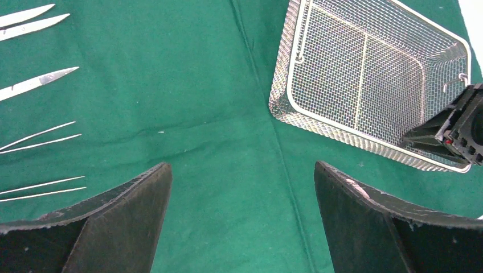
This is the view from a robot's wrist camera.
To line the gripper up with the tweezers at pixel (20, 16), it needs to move 0.25m to the left.
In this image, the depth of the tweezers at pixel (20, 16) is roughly 0.27m.
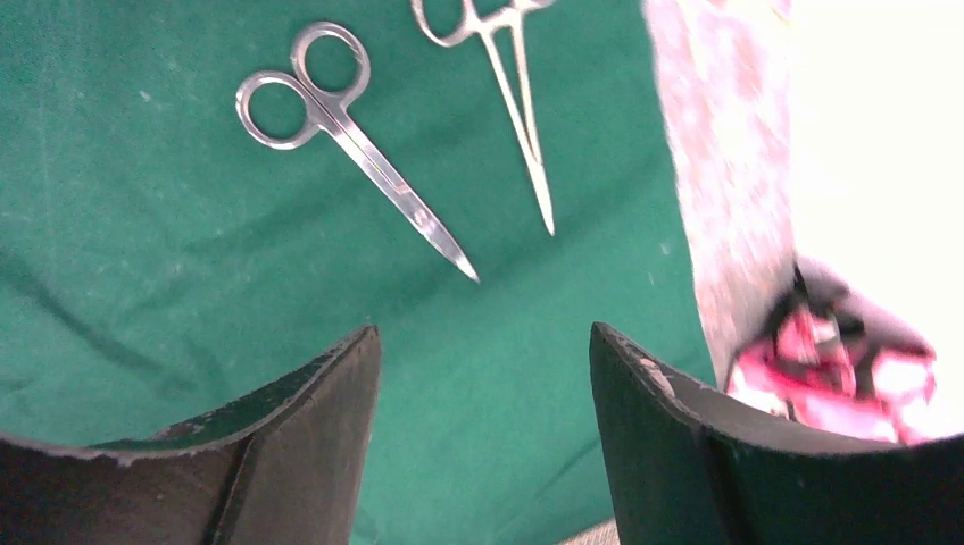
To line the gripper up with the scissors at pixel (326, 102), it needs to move 0.06m to the left.
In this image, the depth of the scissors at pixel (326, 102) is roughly 0.19m.
